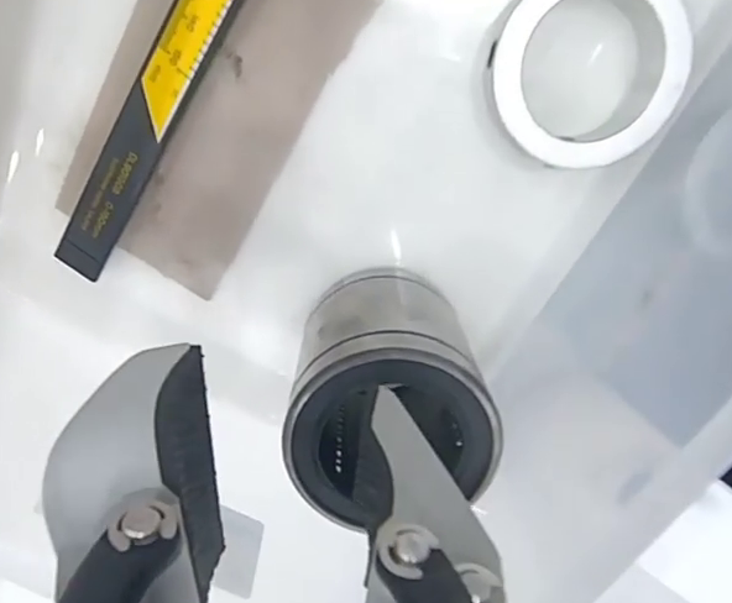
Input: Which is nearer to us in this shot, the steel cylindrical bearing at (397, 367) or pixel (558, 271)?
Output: the steel cylindrical bearing at (397, 367)
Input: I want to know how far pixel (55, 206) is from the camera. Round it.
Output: 19 centimetres
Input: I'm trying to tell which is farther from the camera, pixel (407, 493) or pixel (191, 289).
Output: pixel (191, 289)
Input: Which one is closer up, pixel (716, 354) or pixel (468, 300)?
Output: pixel (716, 354)
